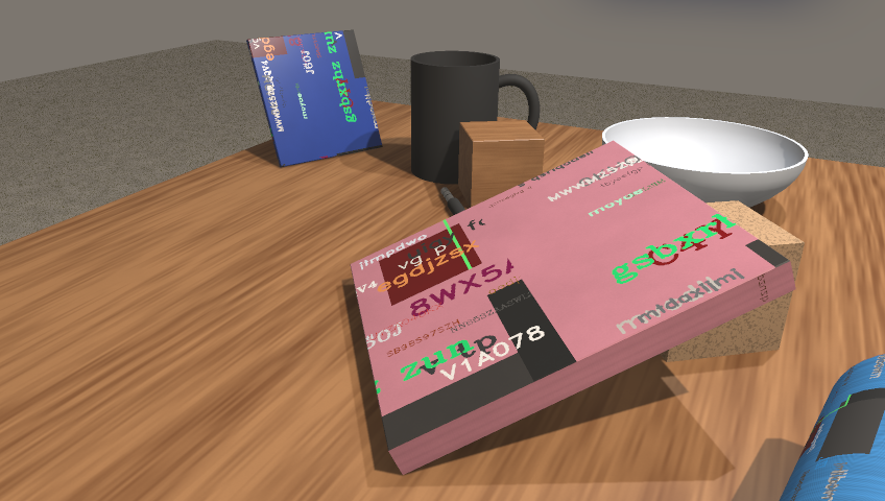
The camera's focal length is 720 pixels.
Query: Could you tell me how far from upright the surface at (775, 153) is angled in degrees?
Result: 26 degrees
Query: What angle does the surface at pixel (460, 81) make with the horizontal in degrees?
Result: 90 degrees
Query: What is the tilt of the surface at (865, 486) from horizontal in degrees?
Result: 21 degrees
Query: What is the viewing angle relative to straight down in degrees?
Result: 65 degrees
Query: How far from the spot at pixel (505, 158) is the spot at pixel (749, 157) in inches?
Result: 8 inches
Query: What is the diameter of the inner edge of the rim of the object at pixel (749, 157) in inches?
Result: 6 inches
